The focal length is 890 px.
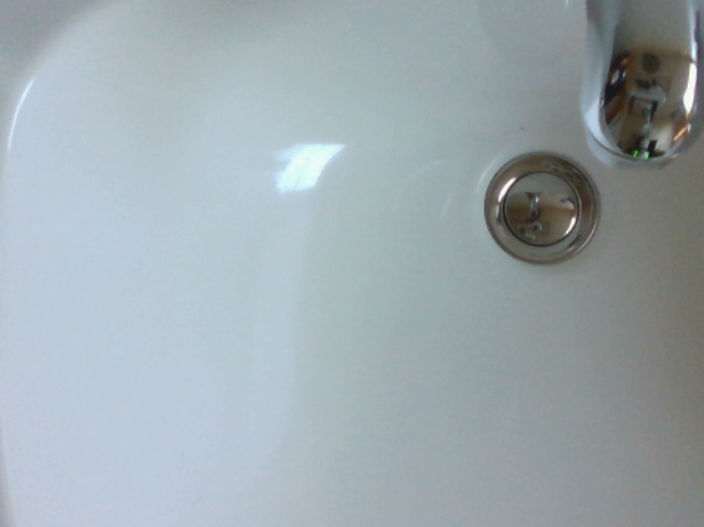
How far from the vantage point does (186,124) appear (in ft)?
1.022

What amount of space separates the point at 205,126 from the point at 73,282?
0.070 meters

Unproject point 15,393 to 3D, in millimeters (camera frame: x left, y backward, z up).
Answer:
(113, -306, -44)

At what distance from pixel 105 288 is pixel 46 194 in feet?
0.124

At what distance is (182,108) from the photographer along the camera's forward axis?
31.1 centimetres

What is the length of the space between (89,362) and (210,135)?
0.088 meters

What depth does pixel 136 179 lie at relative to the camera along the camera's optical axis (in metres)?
0.311

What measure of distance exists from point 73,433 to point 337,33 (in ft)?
0.530

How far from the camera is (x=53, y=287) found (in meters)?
0.306

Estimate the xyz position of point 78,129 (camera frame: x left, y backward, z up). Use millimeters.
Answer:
(93, -310, 46)

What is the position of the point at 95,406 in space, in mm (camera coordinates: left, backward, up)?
(86, -303, -48)

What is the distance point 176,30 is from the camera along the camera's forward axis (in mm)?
310

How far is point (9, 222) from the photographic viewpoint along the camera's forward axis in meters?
0.309

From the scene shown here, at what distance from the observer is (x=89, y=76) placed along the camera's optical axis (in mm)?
311

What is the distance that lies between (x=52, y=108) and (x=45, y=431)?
0.109 meters

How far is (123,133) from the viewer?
1.020ft

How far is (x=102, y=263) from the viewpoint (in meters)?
0.308

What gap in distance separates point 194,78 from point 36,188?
0.214 feet
